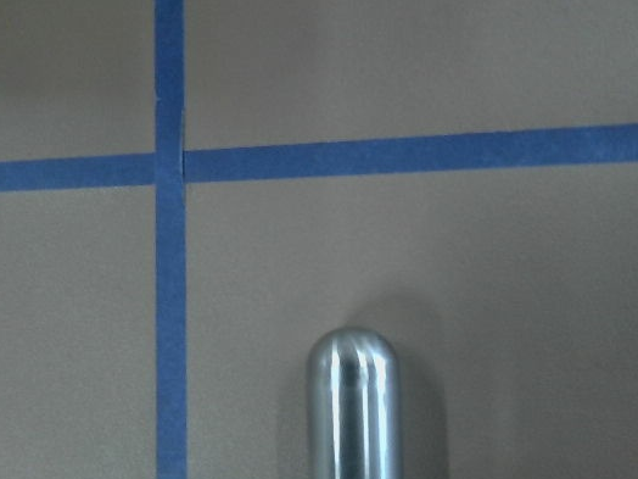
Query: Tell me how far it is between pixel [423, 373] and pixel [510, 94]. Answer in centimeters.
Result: 8 cm
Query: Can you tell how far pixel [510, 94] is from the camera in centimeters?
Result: 15 cm
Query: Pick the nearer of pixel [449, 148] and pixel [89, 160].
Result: pixel [449, 148]
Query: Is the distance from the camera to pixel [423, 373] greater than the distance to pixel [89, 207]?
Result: no
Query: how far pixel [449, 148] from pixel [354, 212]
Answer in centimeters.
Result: 3 cm
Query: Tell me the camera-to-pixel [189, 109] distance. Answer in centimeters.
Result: 17 cm
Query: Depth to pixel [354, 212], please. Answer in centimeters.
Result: 16 cm
